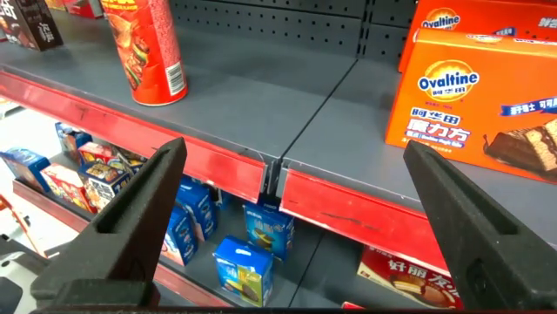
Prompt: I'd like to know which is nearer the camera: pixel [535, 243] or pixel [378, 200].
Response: Pixel [535, 243].

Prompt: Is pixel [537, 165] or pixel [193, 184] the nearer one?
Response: Pixel [537, 165].

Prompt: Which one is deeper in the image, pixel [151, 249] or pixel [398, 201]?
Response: Pixel [398, 201].

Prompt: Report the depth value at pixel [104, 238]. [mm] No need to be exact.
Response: 72 millimeters.

